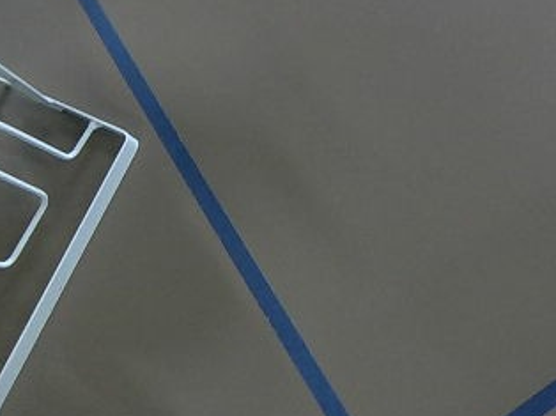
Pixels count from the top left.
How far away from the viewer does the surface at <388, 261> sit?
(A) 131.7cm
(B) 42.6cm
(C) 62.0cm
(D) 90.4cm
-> (B) 42.6cm
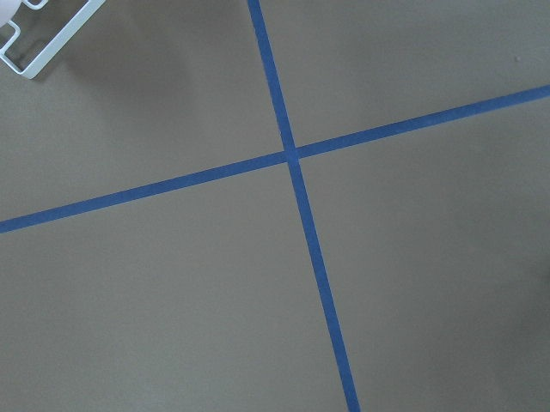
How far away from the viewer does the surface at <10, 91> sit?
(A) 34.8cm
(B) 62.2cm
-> (A) 34.8cm
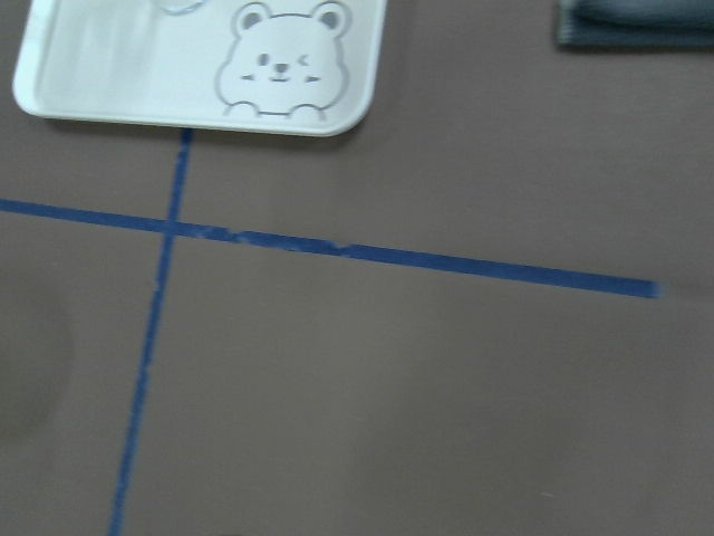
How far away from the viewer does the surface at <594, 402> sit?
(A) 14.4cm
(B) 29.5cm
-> (B) 29.5cm
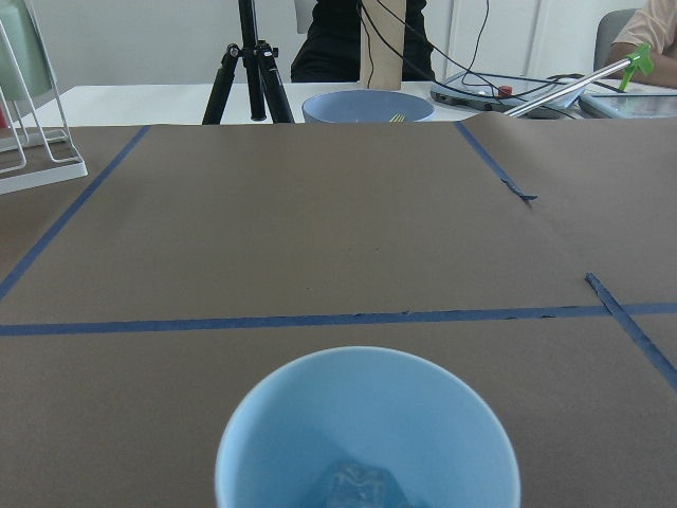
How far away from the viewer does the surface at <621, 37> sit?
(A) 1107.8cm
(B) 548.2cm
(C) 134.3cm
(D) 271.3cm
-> (C) 134.3cm
